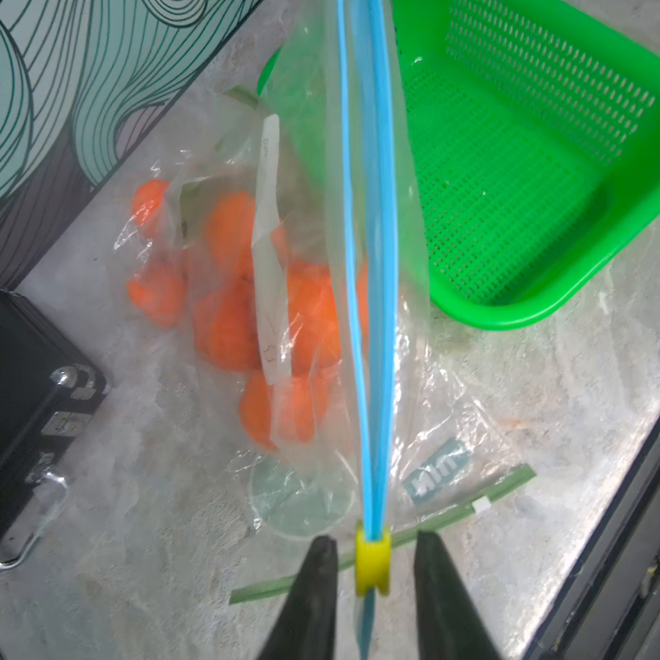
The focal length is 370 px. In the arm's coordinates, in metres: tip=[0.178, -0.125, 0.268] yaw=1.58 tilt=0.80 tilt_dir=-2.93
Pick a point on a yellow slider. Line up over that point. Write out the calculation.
Yellow slider: pixel (372, 562)
Where the gripper would land: (374, 545)
Offset right in the image ≈ 0.001 m
Offset up in the image ≈ -0.002 m
Image right, in the arm's axes = (cos(yaw), sin(yaw)) = (cos(1.58), sin(1.58)) = (-0.009, 1.000)
Image up, in the arm's axes = (-sin(yaw), cos(yaw)) = (-1.000, -0.009)
Move = offset right * image right + offset up * image up = 0.001 * (-0.009, 1.000) + (-0.002) * (-1.000, -0.009) = (0.002, 0.001) m
Target = tip + move = (0.178, -0.125) + (0.002, 0.001) = (0.180, -0.124) m
Length of the move = sqrt(0.002^2 + 0.001^2) = 0.002 m
Lined up already (within 0.02 m)? 0.002 < 0.02, so yes
